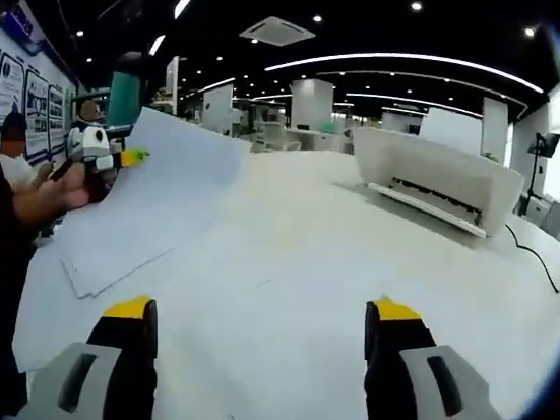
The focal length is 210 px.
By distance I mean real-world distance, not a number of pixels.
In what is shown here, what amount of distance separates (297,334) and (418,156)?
0.415 metres

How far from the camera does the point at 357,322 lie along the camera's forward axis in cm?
14.4

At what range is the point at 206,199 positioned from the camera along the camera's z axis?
35.3cm

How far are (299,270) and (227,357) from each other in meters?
0.113

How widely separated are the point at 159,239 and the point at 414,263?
31.0cm

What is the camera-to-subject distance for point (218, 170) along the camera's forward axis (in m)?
0.316

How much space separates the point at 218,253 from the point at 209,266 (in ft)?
0.082

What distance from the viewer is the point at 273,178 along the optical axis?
1.731ft

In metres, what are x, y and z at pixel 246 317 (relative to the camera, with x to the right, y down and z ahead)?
(-0.024, 0.081, 0.144)

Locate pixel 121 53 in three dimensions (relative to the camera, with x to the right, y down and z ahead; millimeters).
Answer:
(-712, -732, 577)

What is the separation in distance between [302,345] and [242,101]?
562.0 centimetres

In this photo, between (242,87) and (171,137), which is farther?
(242,87)

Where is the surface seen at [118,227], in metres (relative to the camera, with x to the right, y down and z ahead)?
(-0.225, 0.026, 0.238)

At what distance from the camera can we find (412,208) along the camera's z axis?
40.0 centimetres

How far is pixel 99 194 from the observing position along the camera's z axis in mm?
295

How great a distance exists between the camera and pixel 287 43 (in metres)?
2.991

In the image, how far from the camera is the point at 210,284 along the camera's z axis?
0.570 ft

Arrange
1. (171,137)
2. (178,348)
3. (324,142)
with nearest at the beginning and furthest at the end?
(178,348) → (171,137) → (324,142)

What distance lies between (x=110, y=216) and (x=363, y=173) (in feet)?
1.797

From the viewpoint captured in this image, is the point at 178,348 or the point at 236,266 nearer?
the point at 178,348

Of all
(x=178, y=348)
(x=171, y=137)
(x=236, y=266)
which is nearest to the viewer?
(x=178, y=348)

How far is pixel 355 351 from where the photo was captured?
11.9cm

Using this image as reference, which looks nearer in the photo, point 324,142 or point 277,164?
point 277,164
